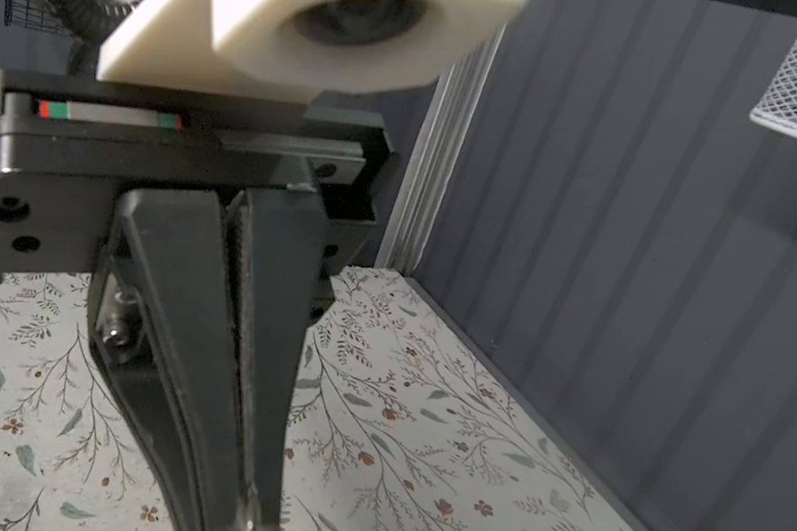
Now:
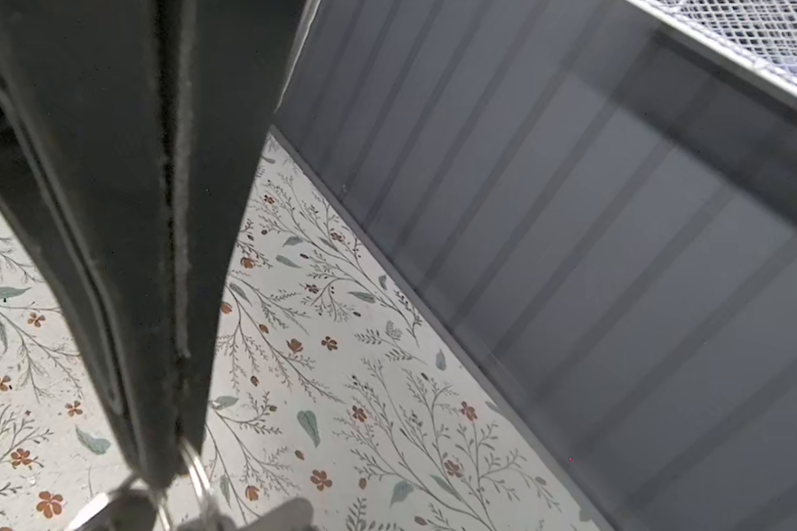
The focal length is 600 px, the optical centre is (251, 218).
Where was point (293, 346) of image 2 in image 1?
[442, 507]
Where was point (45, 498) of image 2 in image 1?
out of view
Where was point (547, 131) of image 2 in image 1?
[721, 277]
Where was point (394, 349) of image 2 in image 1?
[561, 523]
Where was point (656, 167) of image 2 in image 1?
out of view
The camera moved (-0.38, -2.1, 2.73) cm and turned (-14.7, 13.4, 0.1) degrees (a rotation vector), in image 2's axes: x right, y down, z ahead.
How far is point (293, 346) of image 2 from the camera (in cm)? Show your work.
Same point in image 1: (442, 507)
Lens distortion: small, but non-square pixels can throw off triangulation
Depth by eye ≈ 56.3 cm
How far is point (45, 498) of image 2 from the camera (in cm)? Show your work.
Same point in image 1: out of view, so can't triangulate
Depth by eye ≈ 38.2 cm
